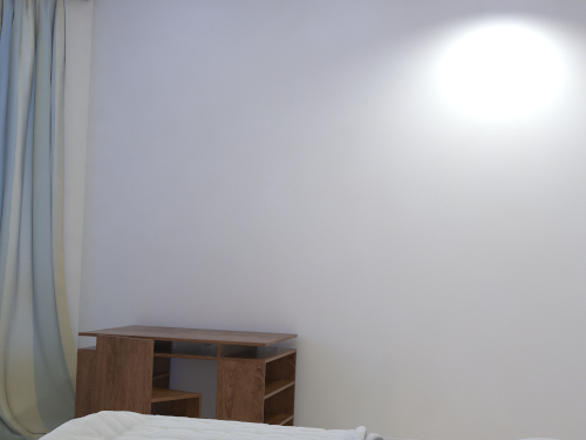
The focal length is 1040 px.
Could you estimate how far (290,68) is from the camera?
5.49m

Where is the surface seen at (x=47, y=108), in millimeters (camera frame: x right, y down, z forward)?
(-1285, -582, 5437)

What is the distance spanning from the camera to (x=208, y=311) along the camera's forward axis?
5.50 meters

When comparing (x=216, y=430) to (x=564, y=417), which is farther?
(x=564, y=417)

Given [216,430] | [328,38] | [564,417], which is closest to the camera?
[216,430]

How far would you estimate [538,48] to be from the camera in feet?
17.2

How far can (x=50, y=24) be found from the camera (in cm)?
548

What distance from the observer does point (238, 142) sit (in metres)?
5.52

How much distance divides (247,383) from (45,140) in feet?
5.79

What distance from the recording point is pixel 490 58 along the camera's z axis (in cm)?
528

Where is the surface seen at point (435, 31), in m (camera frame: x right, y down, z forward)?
(0.73, -0.96, 5.35)

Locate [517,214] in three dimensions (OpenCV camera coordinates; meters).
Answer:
(1.13, -0.03, 5.22)

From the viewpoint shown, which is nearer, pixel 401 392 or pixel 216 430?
pixel 216 430

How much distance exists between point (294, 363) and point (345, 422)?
1.32 feet

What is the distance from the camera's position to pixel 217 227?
552 centimetres

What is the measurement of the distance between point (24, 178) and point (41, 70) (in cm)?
57

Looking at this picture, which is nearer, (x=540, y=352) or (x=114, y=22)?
(x=540, y=352)

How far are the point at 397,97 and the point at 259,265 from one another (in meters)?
1.13

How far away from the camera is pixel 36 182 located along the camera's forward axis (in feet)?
17.8

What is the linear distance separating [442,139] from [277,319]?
1265 mm

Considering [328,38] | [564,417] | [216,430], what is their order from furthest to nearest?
[328,38]
[564,417]
[216,430]

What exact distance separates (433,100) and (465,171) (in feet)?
1.33

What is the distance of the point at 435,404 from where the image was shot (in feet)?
17.2
